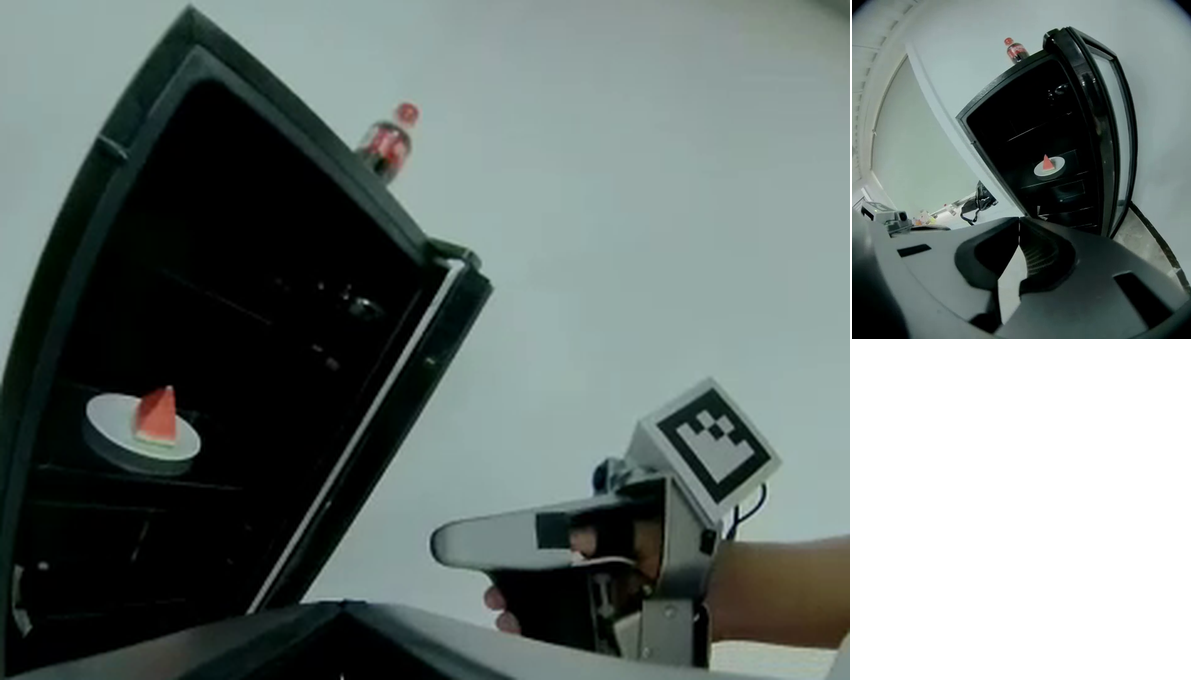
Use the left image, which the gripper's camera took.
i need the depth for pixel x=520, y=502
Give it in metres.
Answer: Around 0.741 metres
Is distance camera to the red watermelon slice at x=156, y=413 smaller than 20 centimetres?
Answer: No
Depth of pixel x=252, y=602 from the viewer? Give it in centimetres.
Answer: Around 44.1 centimetres
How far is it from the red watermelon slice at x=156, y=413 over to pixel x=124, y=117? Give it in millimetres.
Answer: Around 337 millimetres
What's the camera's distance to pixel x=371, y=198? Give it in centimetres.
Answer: Around 37.9 centimetres
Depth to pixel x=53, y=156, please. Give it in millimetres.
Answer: Around 341 millimetres
